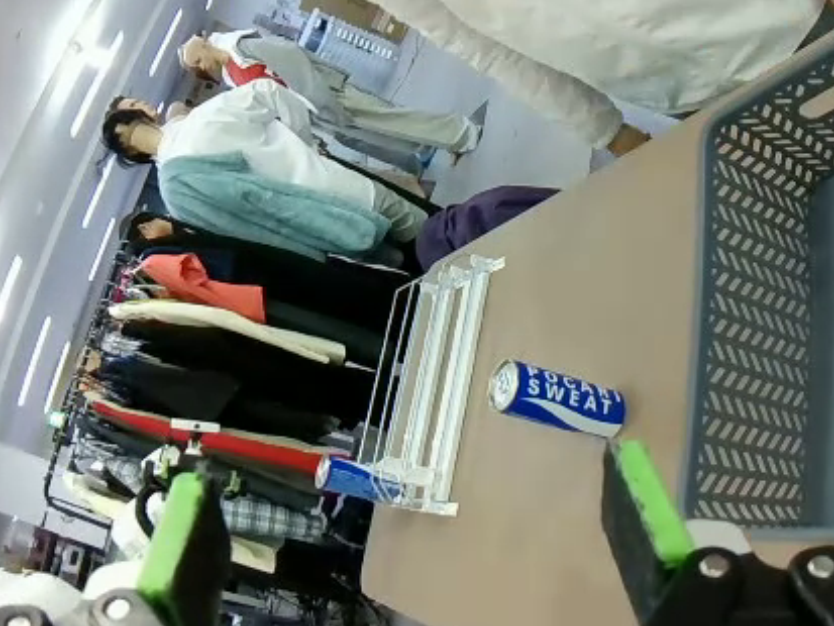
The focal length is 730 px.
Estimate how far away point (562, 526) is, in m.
0.704
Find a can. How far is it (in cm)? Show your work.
Position in the image: (530, 392)
Endpoints: (550, 425), (565, 374)
Size in the image = √((565 - 550)² + (425 - 374)²) = 53 px
Real size ≈ 5.0 cm
Depth = focal length × real size / size in the image = 730 × 5.0 / 53 = 68.9 cm
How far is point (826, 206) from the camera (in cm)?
53.4
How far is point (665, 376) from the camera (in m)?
0.653
